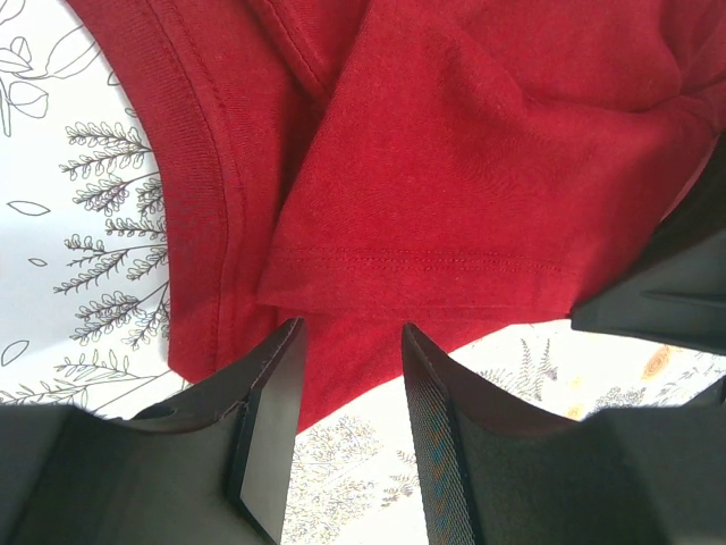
Seen from the camera, the spot at (104,28) lies at a depth of 11.9 cm.
Seen from the camera, the spot at (23,134) lies at a depth of 12.3 cm.
Seen from the camera, the spot at (352,419) lies at a depth of 23.8 cm.
Seen from the camera, the spot at (187,201) lies at a depth of 14.3 cm.
Seen from the camera, the spot at (459,31) lies at a depth of 14.1 cm.
Seen from the camera, the spot at (306,526) lies at a depth of 26.1 cm.
